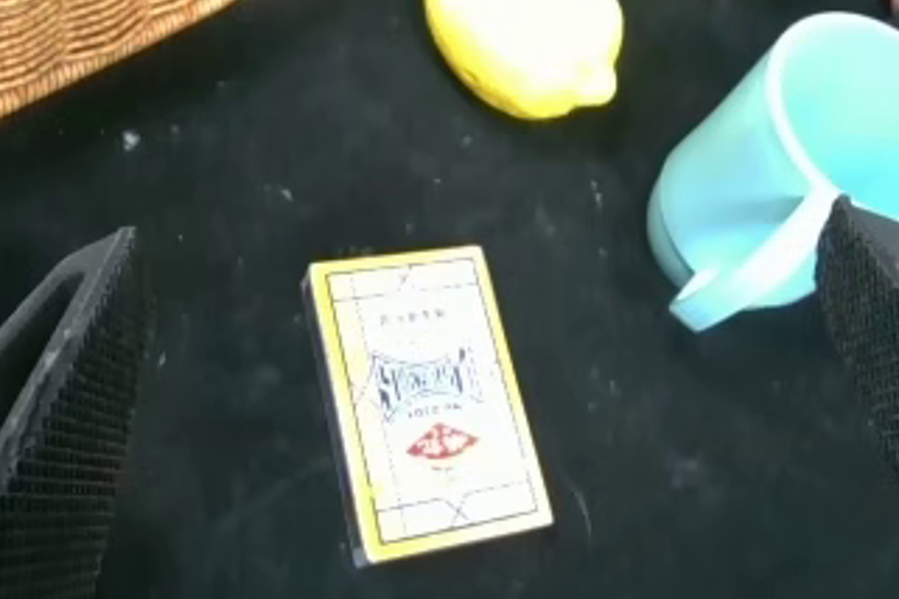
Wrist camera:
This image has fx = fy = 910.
Question: Looking at this picture, how long is the box at x=429, y=398, in meters? Digits only.
Answer: 0.098

Question: I'm wondering whether the box at x=429, y=398 is less wide than 0.1 metres. Yes or no?
Answer: yes

